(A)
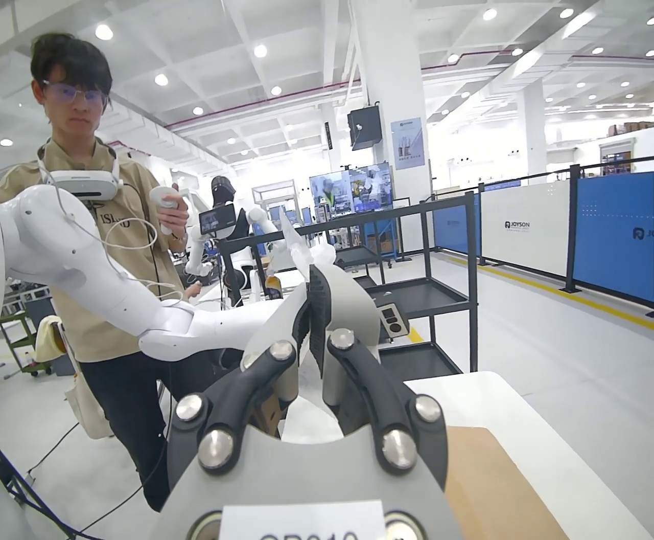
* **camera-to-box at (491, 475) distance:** 0.30m
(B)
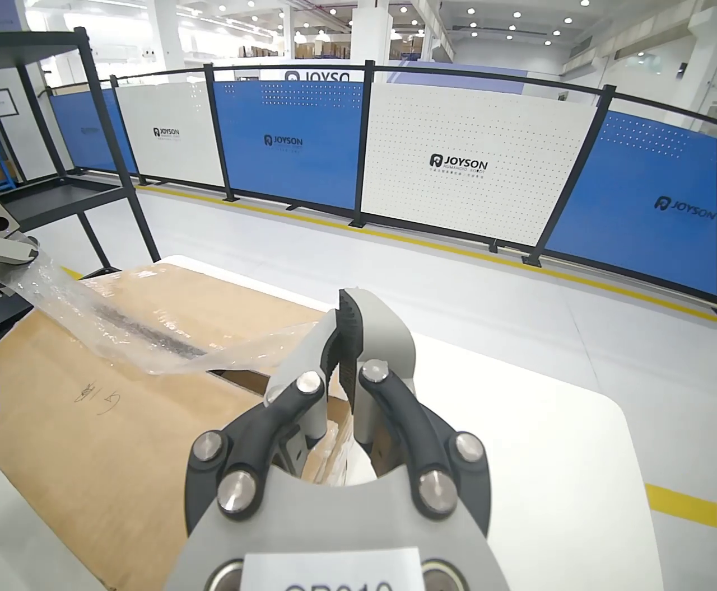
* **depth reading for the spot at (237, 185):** 2.74m
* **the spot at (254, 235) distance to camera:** 2.16m
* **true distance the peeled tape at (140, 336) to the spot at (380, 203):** 2.31m
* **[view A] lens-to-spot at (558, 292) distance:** 2.25m
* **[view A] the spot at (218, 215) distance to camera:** 1.46m
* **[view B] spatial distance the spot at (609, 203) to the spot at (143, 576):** 2.56m
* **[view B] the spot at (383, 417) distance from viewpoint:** 0.08m
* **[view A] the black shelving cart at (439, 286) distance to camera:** 0.98m
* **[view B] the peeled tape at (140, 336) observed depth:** 0.24m
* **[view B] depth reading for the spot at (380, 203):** 2.32m
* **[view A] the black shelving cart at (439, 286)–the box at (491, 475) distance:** 0.76m
